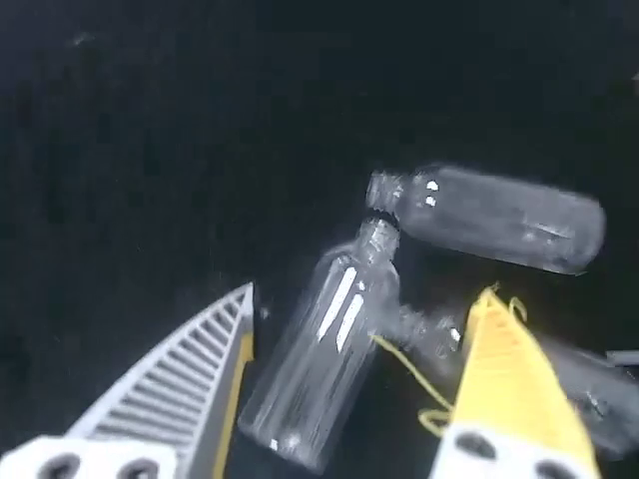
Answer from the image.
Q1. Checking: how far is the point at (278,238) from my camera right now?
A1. 23.2 centimeters

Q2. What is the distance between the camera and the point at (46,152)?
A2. 23.7 centimeters

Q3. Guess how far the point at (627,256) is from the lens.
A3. 25.3 centimeters

